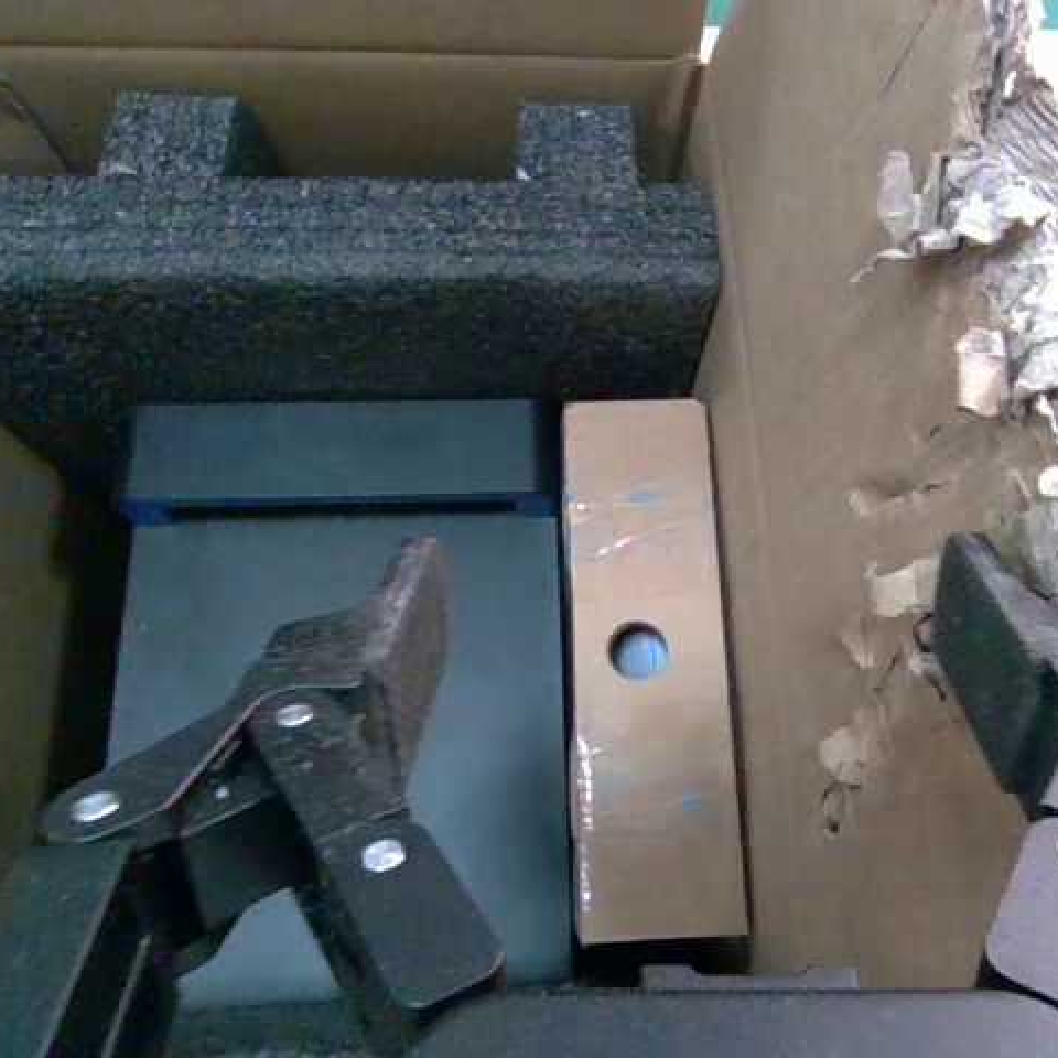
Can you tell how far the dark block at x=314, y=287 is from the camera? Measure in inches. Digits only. 12
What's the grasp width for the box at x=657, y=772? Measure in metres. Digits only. 0.05
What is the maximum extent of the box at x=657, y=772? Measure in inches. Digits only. 7
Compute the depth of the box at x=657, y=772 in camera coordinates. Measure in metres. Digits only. 0.31
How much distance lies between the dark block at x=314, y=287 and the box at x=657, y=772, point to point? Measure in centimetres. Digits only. 19
